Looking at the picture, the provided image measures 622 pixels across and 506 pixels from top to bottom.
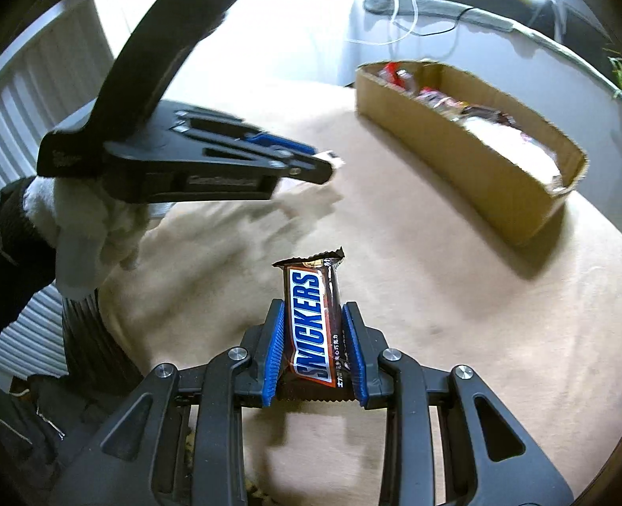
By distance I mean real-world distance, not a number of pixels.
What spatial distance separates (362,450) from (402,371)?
7.6cm

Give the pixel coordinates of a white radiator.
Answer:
(36,94)

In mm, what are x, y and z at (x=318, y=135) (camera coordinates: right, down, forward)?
(9, -131, 253)

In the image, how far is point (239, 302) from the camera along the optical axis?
157mm

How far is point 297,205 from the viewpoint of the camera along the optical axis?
0.197 meters

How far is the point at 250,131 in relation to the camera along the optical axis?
160 millimetres

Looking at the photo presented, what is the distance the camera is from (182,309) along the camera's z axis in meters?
0.159

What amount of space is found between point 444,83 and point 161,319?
45.2 cm

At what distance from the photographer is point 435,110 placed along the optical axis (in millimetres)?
149

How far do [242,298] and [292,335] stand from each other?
67mm

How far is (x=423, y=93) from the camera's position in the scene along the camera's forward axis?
8.58 inches

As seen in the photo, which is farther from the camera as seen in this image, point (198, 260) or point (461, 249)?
point (198, 260)

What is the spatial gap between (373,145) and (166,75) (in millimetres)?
214

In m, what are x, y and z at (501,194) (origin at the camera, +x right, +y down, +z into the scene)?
(0.137, -0.041, 0.133)

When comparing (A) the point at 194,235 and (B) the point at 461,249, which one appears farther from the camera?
(A) the point at 194,235

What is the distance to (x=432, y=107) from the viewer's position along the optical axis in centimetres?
15.0

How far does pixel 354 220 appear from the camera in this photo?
18.2cm

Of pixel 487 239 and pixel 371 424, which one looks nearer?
pixel 371 424
